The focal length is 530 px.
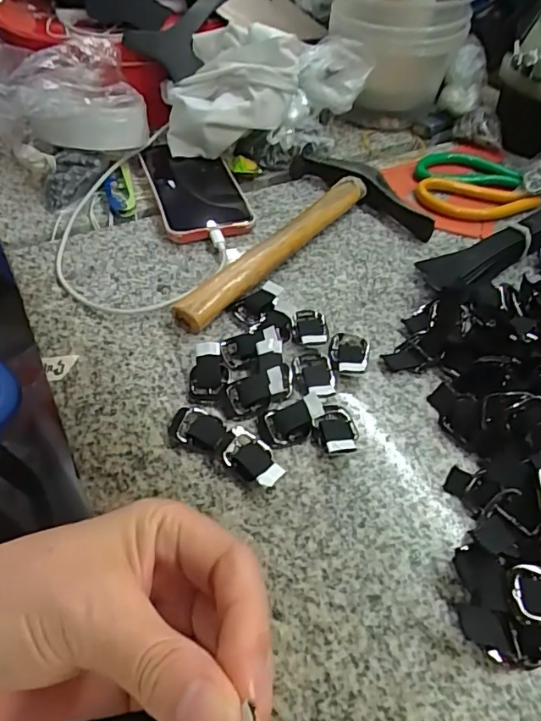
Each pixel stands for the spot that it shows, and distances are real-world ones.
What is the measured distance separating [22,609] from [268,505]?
14.4cm

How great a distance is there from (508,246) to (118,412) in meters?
0.310

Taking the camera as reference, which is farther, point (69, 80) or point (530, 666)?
point (69, 80)

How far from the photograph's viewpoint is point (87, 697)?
18.5cm

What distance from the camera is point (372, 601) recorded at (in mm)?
252

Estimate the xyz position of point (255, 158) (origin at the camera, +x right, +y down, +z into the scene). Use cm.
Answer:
(-1.5, -19.1, 50.2)

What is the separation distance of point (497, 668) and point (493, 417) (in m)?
0.124

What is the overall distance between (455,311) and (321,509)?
167mm

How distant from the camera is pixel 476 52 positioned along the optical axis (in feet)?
1.812

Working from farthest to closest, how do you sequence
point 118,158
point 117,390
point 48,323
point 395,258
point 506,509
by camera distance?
1. point 118,158
2. point 395,258
3. point 48,323
4. point 117,390
5. point 506,509

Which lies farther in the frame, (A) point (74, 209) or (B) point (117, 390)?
(A) point (74, 209)

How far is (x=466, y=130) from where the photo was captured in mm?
552

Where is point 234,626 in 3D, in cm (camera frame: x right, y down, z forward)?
(-1.0, 7.4, 14.8)

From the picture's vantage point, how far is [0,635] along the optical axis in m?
0.160

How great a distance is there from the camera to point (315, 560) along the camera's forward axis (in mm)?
263

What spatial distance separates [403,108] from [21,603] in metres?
0.572

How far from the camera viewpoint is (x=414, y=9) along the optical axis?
0.506 meters

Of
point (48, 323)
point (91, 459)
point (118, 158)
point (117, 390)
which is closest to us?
point (91, 459)

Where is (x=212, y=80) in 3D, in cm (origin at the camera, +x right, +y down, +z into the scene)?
(-5.4, -25.8, 48.7)

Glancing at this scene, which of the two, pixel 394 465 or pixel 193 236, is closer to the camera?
pixel 394 465

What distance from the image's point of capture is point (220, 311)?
1.196 ft

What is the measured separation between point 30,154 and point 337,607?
1.403 ft

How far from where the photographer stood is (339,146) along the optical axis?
1.764 feet
